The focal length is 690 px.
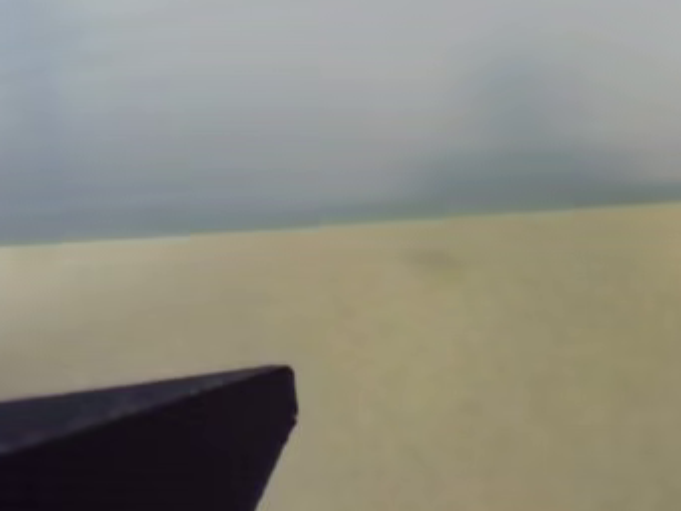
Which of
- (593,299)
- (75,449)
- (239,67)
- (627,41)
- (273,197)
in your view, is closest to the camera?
(75,449)

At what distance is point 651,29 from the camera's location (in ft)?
1.488

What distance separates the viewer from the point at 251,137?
1.858 ft

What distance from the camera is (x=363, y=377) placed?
14.21 inches

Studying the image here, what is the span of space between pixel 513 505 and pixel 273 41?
37.2cm

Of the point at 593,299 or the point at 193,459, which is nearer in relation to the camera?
the point at 193,459

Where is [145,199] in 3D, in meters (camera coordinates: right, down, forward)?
(-0.184, -0.049, 0.624)

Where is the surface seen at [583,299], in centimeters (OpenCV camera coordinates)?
(13.6, 2.6, 36.9)

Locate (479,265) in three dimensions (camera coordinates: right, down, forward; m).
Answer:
(0.083, 0.006, 0.406)

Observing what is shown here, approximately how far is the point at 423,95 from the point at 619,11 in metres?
0.163

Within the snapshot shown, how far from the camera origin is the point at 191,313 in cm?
42.1

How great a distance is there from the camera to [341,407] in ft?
1.149

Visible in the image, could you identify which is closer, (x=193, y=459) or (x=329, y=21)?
(x=193, y=459)

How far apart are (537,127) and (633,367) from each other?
257 mm

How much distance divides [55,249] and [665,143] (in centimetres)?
49.7

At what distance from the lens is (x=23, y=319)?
446mm

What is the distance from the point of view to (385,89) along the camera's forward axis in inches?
20.52

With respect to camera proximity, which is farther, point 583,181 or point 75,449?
point 583,181

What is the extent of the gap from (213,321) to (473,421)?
0.171 m

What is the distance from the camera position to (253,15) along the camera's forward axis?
1.617 feet

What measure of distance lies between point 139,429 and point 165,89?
1.675 ft

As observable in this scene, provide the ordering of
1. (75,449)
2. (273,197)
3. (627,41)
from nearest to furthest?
(75,449), (627,41), (273,197)

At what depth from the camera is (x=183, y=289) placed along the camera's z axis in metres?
0.439
